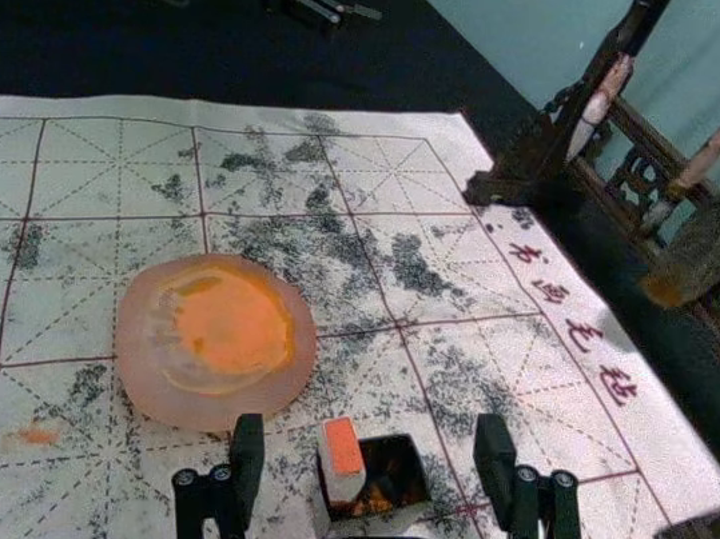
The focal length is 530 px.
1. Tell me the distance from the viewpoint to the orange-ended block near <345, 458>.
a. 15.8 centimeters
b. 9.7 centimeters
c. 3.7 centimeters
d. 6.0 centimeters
a.
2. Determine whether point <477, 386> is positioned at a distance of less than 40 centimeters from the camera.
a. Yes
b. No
a.
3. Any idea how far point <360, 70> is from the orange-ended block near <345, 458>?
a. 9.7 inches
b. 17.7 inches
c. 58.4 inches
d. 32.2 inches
b.
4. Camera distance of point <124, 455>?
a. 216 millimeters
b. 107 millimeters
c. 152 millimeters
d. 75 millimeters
a.
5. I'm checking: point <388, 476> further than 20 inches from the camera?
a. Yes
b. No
b.
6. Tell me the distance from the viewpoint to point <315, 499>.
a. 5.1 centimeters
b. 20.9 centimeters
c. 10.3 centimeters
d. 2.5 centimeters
b.
